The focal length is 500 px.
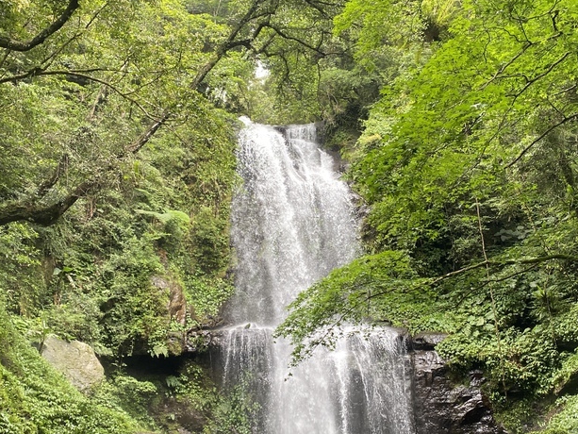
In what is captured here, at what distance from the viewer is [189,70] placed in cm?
829

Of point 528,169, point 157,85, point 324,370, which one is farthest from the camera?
point 324,370

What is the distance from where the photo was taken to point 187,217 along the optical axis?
1532 cm

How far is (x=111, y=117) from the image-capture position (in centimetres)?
986

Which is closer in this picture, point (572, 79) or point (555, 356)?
point (572, 79)

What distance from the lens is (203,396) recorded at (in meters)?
12.9

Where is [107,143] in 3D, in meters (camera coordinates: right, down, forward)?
(-3.18, -1.27, 9.33)

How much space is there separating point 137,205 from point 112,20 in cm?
763

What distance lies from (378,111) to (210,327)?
9.66m

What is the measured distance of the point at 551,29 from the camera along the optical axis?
486 centimetres

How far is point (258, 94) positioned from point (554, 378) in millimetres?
21517

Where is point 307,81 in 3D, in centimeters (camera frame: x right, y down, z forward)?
(44, -291, 1110)

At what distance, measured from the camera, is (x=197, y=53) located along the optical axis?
28.0 feet

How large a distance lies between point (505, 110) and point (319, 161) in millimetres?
16908

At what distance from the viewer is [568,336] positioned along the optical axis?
11346 millimetres

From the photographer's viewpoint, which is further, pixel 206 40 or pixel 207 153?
pixel 206 40

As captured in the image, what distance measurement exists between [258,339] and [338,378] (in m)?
2.43

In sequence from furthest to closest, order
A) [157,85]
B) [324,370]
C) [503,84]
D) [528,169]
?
1. [324,370]
2. [528,169]
3. [157,85]
4. [503,84]

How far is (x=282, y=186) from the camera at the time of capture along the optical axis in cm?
1947

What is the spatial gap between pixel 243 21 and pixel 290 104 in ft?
8.46

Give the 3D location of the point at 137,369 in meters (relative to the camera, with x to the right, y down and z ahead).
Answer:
(-3.81, 3.88, 12.92)

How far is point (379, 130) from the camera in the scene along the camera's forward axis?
51.8 feet

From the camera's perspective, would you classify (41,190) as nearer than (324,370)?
Yes
